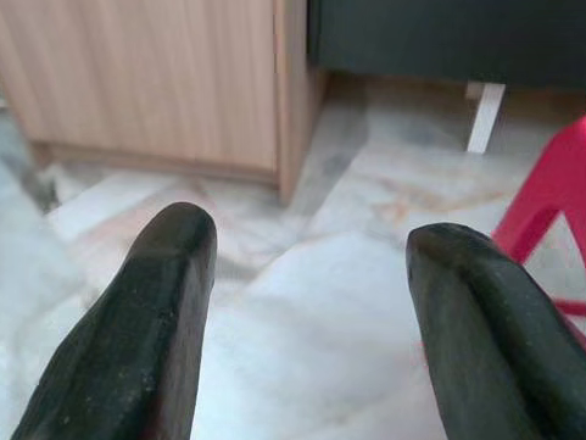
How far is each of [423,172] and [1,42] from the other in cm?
85.6

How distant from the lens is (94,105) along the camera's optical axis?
91.4cm

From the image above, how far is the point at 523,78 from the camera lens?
88.3 centimetres

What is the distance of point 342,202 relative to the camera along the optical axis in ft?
3.28

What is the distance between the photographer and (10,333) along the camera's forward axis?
0.78 metres

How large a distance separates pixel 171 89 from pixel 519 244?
61.7cm

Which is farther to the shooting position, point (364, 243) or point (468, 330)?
point (364, 243)

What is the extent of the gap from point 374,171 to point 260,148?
0.29 m

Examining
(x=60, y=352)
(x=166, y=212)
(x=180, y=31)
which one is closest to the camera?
(x=60, y=352)

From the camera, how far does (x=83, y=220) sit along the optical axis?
3.147ft

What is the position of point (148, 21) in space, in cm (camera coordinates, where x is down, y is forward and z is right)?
(-31.6, 77.0, -23.1)

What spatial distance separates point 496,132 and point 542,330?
3.990 ft

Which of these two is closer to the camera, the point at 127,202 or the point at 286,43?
the point at 286,43

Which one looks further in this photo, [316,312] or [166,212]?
[316,312]

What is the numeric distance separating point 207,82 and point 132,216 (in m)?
0.32

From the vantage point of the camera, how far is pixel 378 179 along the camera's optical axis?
1.05 m

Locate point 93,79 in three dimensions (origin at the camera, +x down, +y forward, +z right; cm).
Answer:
(-25.3, 87.4, -36.2)

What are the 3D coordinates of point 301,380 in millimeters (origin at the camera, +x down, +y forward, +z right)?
(235, 729, 11)

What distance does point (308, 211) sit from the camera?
3.212ft

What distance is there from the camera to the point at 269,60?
774 mm

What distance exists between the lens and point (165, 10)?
75.0 cm

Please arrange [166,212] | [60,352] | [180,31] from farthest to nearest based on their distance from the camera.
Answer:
[180,31], [166,212], [60,352]

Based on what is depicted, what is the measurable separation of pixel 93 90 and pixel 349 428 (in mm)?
715
